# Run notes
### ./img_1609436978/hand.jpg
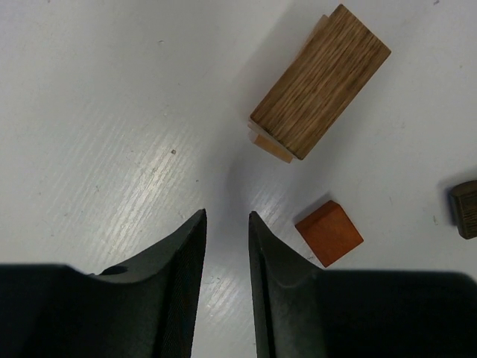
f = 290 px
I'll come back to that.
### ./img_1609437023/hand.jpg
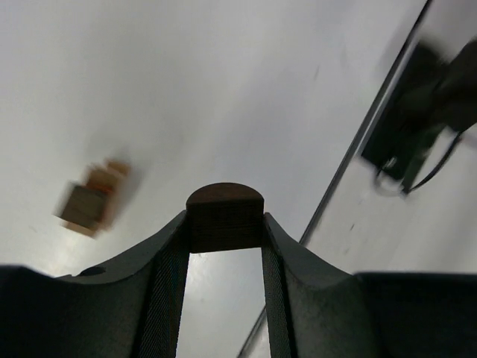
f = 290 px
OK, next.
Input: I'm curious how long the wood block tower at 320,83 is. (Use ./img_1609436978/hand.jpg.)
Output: 7.9 cm
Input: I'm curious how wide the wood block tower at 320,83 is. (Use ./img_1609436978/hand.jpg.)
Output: 2.9 cm
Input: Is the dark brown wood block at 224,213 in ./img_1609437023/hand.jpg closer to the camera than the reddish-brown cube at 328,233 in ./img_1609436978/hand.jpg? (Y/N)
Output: Y
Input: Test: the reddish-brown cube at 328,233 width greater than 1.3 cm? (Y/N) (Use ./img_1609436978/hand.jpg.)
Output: Y
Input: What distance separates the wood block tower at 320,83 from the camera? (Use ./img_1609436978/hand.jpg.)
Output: 12.1 cm
